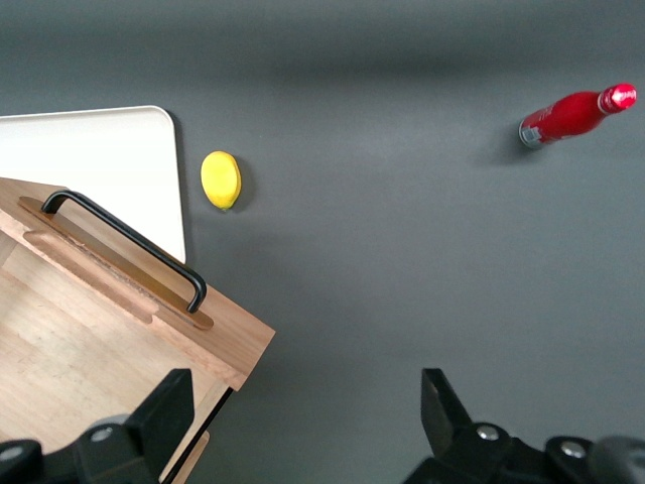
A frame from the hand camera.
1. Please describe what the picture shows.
The picture shows a grey surface holding a red bottle, a yellow lemon-like object, a white tray-like object and a wooden box-like piece with a black handle, with dark gripper parts visible at the bottom edge.
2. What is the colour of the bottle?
Red, including its cap.
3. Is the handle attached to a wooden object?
Yes, the handle is attached to a wooden object.
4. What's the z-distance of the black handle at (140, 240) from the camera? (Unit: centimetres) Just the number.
29.7
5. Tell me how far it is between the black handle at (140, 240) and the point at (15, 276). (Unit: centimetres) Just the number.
14.8
